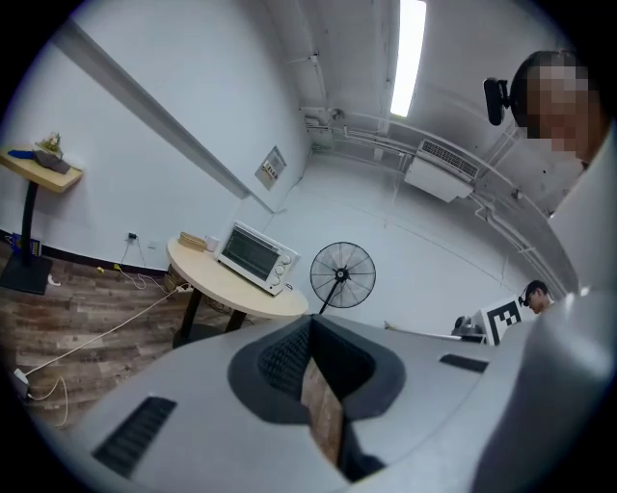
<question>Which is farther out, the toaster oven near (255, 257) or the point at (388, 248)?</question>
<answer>The point at (388, 248).</answer>
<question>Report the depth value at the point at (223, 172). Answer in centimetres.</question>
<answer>Approximately 142 cm.</answer>
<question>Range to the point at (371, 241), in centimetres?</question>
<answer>Approximately 209 cm.</answer>
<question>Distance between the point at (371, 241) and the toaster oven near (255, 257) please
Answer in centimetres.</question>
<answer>Approximately 182 cm.</answer>
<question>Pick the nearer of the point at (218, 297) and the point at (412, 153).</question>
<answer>The point at (218, 297).</answer>
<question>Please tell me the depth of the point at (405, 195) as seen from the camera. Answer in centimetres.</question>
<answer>Approximately 211 cm.</answer>
